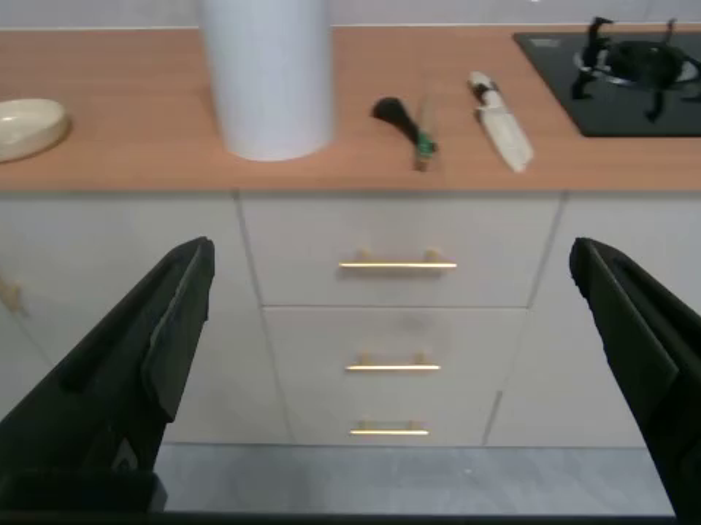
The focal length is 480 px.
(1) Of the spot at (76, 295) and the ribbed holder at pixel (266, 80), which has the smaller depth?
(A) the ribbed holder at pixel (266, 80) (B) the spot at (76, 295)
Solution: (A) the ribbed holder at pixel (266, 80)
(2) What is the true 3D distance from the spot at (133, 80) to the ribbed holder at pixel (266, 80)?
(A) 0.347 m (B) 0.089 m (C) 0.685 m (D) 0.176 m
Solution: (A) 0.347 m
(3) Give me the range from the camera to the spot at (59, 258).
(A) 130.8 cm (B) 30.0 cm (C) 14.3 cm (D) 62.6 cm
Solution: (D) 62.6 cm
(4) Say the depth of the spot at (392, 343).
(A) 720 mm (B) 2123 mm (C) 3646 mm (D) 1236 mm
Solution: (A) 720 mm
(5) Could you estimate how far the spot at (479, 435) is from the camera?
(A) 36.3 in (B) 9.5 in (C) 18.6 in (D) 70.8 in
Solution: (A) 36.3 in
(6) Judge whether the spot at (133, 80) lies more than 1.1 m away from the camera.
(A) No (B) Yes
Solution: (A) No
